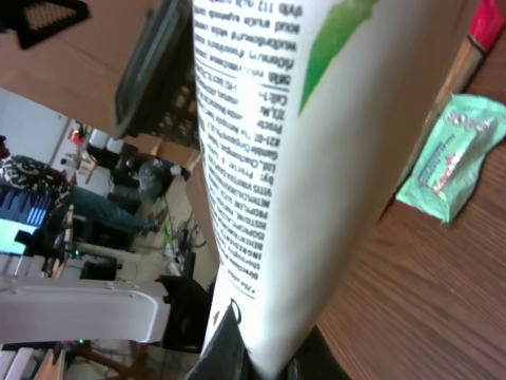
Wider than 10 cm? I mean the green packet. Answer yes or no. No.
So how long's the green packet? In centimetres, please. 12.4 cm.
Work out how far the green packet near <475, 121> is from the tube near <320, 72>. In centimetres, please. Approximately 33.9 cm.
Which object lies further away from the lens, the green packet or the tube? That's the green packet.
